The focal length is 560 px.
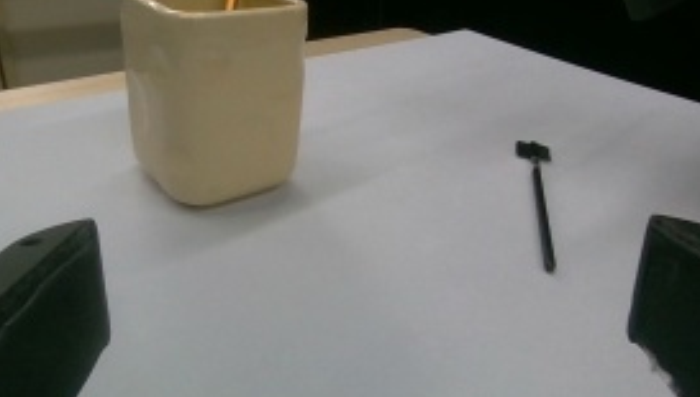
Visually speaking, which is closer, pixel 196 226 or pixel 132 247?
pixel 132 247

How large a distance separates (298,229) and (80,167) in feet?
0.481

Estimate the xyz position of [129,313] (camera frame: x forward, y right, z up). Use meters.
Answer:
(0.238, -0.097, -0.051)

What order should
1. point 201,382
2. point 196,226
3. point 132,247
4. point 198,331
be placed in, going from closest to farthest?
point 201,382 < point 198,331 < point 132,247 < point 196,226

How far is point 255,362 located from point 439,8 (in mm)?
1327

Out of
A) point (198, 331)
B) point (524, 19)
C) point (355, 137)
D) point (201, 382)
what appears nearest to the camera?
point (201, 382)

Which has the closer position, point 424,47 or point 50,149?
point 50,149

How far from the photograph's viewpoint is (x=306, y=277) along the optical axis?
27.4cm

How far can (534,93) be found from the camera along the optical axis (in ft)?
1.786

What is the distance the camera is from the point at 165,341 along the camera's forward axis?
227 mm

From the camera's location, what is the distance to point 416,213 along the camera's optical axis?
33.7 centimetres

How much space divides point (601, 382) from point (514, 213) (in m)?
0.131

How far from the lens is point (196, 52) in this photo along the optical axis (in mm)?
259

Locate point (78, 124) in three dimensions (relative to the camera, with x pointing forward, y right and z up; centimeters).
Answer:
(38.7, -19.6, 5.4)

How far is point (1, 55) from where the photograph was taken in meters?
1.315

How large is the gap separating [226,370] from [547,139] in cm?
33.5

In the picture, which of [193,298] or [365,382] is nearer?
[365,382]

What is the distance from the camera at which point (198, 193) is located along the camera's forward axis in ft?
0.981

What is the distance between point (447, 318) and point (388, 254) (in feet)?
0.170

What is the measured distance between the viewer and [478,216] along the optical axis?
34.2 cm

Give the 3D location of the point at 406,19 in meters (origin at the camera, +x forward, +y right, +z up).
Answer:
(1.515, 0.149, 0.484)

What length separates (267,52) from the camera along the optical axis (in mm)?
283

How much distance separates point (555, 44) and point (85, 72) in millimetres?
1197
